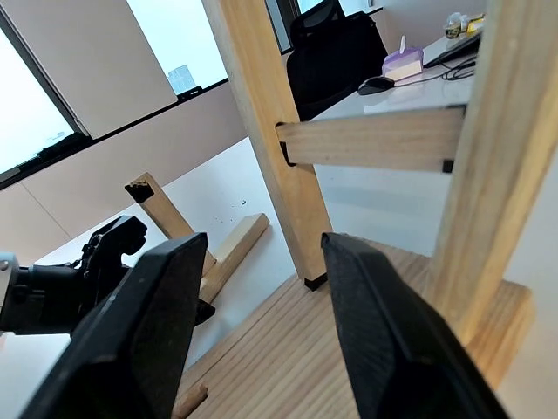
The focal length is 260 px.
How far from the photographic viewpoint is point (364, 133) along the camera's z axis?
128mm

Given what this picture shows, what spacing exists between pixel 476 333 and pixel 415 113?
0.377 feet

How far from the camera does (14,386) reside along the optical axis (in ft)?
0.933

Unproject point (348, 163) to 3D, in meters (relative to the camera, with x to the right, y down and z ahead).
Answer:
(0.041, -0.033, 0.143)

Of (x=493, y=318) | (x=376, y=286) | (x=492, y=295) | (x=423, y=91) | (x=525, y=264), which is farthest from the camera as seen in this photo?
(x=423, y=91)

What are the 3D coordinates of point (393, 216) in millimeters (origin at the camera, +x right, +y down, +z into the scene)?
(125, -9, 272)

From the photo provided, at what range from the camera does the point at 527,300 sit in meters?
0.142

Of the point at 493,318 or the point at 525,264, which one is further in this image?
the point at 525,264

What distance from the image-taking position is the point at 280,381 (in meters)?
0.156

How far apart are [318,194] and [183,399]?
16.7 centimetres

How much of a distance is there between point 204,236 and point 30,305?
0.152 metres

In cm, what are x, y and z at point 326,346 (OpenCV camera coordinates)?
(3.4, 7.5, 16.2)

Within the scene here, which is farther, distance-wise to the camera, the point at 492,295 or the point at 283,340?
the point at 283,340

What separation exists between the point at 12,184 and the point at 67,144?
0.913 feet

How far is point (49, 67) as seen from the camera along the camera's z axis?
1.070m

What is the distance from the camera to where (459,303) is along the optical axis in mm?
111

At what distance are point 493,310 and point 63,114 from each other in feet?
5.143

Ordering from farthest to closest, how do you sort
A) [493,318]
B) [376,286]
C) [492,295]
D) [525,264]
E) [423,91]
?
[423,91], [525,264], [493,318], [492,295], [376,286]

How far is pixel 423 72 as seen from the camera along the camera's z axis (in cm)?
72.5

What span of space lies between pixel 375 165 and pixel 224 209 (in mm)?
371

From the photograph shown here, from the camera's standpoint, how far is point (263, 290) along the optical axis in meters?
0.252

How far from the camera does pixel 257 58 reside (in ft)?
0.556

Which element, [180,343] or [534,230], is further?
[534,230]
